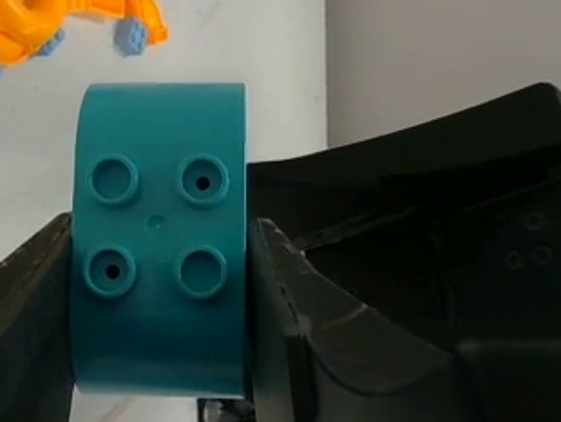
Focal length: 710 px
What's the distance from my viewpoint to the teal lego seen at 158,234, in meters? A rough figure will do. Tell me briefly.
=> Roughly 0.13 metres from the viewpoint.
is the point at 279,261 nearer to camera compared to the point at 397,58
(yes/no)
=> yes
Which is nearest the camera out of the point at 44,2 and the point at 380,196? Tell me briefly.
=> the point at 380,196
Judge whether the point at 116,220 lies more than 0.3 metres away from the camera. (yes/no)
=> no
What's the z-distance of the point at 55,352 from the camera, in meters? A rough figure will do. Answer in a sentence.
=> The point at 55,352 sits about 0.11 metres away.
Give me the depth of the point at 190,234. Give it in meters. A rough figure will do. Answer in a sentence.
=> I'd estimate 0.13 metres.
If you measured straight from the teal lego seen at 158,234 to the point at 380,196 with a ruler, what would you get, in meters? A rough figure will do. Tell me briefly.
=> Roughly 0.10 metres.
